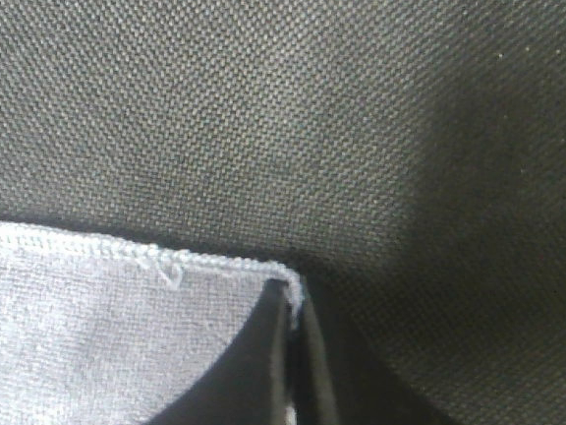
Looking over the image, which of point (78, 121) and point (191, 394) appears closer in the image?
point (191, 394)

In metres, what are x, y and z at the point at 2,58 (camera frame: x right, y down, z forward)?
(-0.067, -0.037, 0.117)

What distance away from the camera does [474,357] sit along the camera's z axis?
0.378ft

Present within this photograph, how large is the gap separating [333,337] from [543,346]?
57 millimetres

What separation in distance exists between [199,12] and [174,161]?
3.5 cm

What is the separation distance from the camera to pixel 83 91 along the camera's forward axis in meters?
0.117

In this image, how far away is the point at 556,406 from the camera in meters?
0.115

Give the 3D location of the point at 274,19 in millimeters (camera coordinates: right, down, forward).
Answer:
(-2, -45, 112)

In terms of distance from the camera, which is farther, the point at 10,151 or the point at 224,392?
the point at 10,151

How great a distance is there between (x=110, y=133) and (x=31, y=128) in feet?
0.062

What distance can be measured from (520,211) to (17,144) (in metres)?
0.119

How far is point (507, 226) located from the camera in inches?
4.42

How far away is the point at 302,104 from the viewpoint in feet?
0.371

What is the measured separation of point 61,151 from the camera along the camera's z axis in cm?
11.9

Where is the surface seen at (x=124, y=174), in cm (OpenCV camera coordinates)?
(-3.8, -0.9, 11.8)

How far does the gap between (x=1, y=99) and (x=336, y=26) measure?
8.1 cm

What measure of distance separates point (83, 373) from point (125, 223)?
0.128 feet

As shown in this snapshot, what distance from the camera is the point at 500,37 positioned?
0.108 metres

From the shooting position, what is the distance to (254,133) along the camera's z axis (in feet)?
0.376

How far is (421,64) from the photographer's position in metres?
0.110
